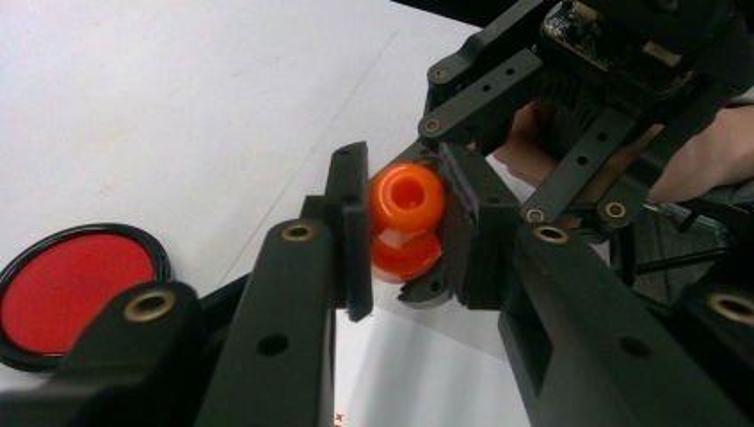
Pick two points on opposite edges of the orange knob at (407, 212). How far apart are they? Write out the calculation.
Real span ≈ 3.2 cm
Endpoints: (407, 164), (407, 280)
Span in the image = 280 - 164 = 116 px
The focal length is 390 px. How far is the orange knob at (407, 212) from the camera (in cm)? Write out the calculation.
Depth = focal length · real span / span in the image = 390 · 3.2 / 116 = 10.8 cm
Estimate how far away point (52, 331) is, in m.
0.153
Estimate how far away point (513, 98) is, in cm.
13.6
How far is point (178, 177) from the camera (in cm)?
22.5
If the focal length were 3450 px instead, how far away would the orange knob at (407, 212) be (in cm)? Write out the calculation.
Depth = focal length · real span / span in the image = 3450 · 3.2 / 116 = 95.2 cm
